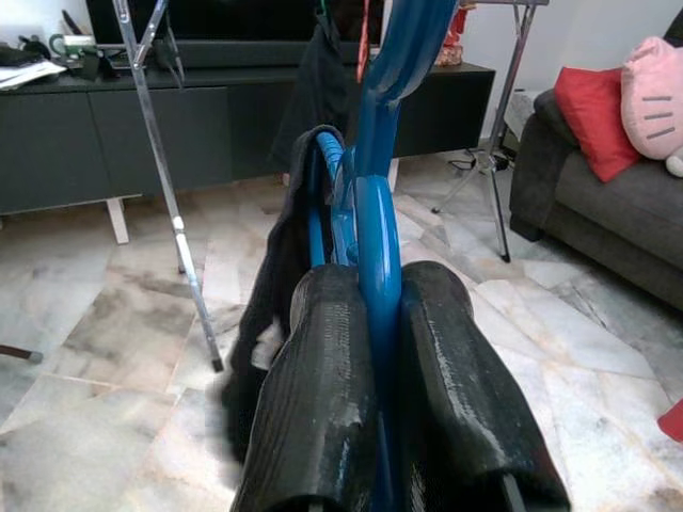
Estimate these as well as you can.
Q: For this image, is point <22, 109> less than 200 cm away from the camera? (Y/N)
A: Y
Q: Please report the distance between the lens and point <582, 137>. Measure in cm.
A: ~128.5 cm
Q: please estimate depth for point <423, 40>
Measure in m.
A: ~0.073 m
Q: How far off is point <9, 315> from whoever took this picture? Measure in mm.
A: ~1054 mm
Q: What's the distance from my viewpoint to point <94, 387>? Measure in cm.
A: ~91.1 cm
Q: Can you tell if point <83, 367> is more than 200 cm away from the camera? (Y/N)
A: N
